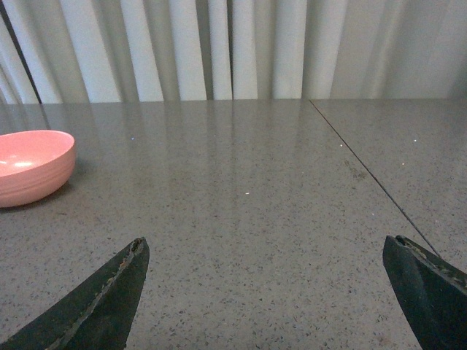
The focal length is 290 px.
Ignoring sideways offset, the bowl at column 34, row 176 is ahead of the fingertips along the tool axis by 7.0 inches.
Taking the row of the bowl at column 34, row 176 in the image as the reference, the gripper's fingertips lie below it.
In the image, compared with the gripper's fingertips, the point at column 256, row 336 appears lower.
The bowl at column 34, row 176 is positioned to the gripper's left.
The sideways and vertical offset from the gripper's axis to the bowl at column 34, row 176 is 8.3 inches left and 3.0 inches down.
